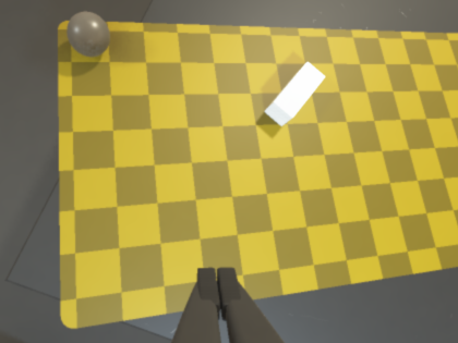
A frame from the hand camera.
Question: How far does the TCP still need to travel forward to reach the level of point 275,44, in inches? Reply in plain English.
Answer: Only counting the approach direction, point 275,44 is forward of the fingertip plane by 11.0 in.

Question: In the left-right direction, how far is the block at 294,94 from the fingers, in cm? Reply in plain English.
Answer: The side offset from the fingertips to the block at 294,94 works out to 10.2 cm right.

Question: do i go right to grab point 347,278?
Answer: Yes.

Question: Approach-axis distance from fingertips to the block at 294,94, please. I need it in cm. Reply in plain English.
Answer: Along the gripper's pointing direction, the block at 294,94 lies ahead of the fingertips by 22.1 cm.

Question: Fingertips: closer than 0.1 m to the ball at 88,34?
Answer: No.

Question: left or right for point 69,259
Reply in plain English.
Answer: In the photo, point 69,259 is found to the left of the gripper.

